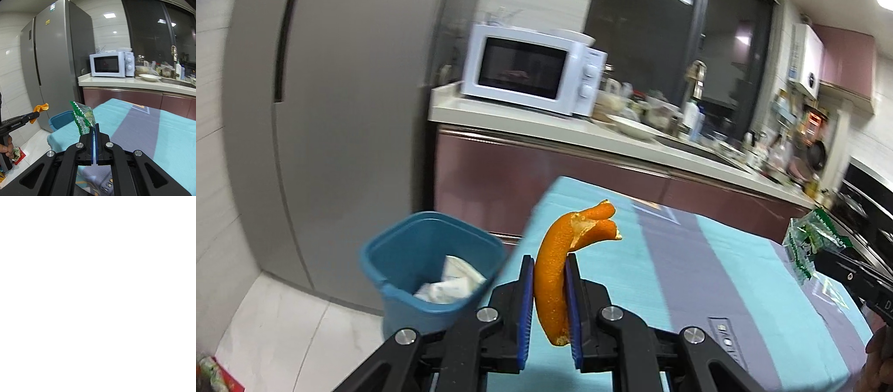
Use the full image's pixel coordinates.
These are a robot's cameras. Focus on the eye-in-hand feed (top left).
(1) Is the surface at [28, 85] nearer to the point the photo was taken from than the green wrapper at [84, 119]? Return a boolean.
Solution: False
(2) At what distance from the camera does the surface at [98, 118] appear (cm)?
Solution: 41.2 centimetres.
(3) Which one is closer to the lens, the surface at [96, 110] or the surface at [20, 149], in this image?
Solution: The surface at [96, 110].
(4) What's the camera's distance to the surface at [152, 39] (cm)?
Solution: 99.3 centimetres.
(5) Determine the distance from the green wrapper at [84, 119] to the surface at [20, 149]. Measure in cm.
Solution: 156.9 centimetres.
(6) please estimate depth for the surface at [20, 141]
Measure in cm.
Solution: 94.9 centimetres.
